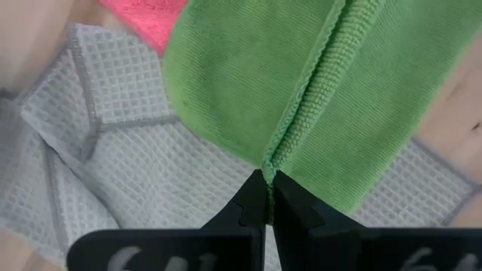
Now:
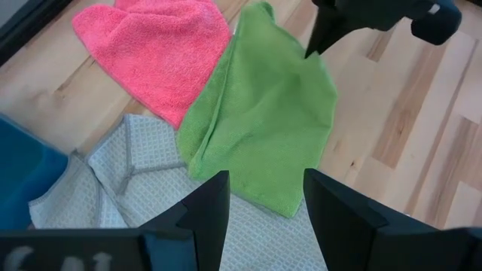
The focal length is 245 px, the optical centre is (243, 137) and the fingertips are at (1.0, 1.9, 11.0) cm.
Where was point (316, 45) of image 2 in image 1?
out of view
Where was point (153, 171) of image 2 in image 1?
[133, 127]
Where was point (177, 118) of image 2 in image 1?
[162, 34]
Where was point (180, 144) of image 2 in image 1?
[169, 85]
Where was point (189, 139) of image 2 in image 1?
[182, 76]
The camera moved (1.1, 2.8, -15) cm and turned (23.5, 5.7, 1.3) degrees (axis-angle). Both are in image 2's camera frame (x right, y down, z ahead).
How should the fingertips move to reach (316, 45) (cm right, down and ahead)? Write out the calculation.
Match in image 1: out of view, so can't triangulate
Depth ≈ 26.8 cm
Right of the camera ≈ 8.1 cm
Down from the camera ≈ -10.2 cm
From the fingertips = (right, down, depth) − fingertips = (8.1, -10.2, 26.8) − (1.0, 1.9, 11.0) = (7.1, -12.1, 15.8) cm
Between the fingers? no
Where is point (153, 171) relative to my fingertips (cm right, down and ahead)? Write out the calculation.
Match in image 1: (133, 127)
Lens distortion: small
With the camera's turn undone = (133, 127) rotated by (-23.5, -5.7, -1.3) degrees = (93, 238)
Disparity in y = 238 − 171 = 67 px
Pixels from centre = 238 − 137 = 101 px
Depth = (focal length × move down − pixels from centre × move ahead) ÷ disparity = (245 × 2.8 − 101 × (-15)) ÷ 67 = (686 − (-1515)) ÷ 67 = 2201 ÷ 67 = 32.9 cm
Right of the camera = (x − centre x) × depth ÷ focal length = (153 − 243) × 32.9 ÷ 245 = -12.1 cm
Down from the camera = (y − centre y) × depth ÷ focal length = (171 − 137) × 32.9 ÷ 245 = 4.6 cm
From the fingertips = (right, down, depth) − fingertips = (-12.1, 4.6, 32.9) − (1.0, 1.9, 11.0) = (-13.1, 2.7, 21.9) cm
Between the fingers? no
